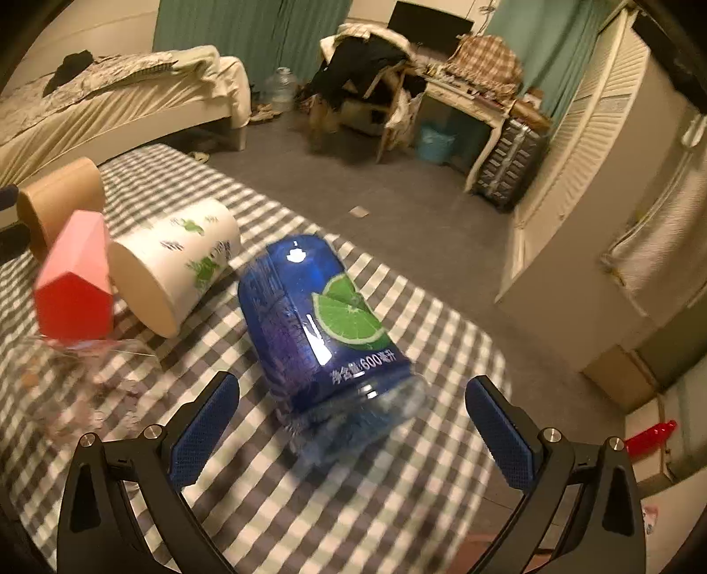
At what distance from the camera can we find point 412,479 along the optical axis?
135 mm

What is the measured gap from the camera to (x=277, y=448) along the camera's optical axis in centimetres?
13.0

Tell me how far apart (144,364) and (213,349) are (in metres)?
0.051

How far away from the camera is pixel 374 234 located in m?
1.192

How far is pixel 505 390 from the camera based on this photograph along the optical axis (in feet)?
0.633

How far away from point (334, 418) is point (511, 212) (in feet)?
7.474

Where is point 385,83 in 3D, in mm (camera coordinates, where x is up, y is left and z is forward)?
(1259, -191, 1238)

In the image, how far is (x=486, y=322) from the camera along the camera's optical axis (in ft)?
3.362

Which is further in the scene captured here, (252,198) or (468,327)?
(252,198)

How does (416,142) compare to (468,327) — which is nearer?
(468,327)

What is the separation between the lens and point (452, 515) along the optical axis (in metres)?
0.121

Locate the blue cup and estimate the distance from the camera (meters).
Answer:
(318, 322), 0.114 meters

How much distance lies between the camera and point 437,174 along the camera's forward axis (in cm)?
192.6

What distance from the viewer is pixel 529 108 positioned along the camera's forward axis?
132.4 cm

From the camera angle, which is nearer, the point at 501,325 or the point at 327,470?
the point at 327,470

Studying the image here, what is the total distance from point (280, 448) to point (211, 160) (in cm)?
162.5

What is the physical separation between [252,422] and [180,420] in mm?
76

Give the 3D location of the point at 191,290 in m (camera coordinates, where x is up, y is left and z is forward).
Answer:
(0.003, 0.092, 0.136)
